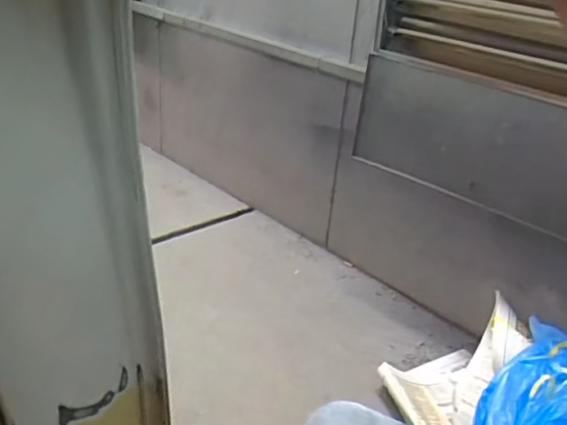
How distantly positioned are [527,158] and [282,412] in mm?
693

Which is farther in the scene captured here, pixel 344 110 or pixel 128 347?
pixel 344 110

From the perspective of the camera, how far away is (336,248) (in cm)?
158.6

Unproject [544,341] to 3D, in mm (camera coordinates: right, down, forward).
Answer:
(486, 240, 1029)

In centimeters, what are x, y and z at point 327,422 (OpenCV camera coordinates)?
(4.1, 19.5, 52.3)

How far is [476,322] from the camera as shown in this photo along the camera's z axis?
4.441ft

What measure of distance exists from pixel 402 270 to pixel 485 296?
21.5 centimetres

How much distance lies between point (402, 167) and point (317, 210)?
14.58 inches

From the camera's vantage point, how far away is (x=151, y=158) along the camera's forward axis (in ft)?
6.746

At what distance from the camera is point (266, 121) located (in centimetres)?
158.4

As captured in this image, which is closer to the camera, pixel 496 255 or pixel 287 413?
pixel 287 413

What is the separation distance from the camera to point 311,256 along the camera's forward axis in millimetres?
1579

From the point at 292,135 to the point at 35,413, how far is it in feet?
4.042

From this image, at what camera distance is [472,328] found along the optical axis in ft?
4.468

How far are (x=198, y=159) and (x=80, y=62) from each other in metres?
1.589

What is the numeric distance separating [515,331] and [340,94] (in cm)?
66.7

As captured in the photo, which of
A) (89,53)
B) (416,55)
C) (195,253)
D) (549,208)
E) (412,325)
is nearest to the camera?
(89,53)

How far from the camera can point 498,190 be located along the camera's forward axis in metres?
1.152

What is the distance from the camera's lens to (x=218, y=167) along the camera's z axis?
1806 millimetres

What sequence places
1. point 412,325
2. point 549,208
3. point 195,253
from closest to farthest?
point 549,208 < point 412,325 < point 195,253

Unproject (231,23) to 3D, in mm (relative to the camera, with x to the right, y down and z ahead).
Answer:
(-136, -503, 1511)

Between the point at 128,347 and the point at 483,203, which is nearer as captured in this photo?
the point at 128,347

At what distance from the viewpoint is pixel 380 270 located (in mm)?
1473
